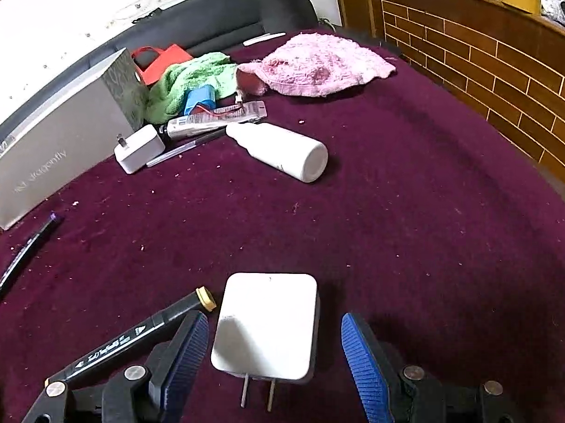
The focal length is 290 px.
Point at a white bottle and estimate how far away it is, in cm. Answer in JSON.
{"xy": [283, 151], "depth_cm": 19.2}
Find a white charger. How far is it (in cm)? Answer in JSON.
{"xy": [267, 326], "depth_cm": 12.6}
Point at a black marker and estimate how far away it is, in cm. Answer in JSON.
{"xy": [134, 340], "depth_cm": 14.6}
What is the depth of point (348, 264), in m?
0.159
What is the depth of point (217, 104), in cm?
29.7
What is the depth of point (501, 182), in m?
0.158
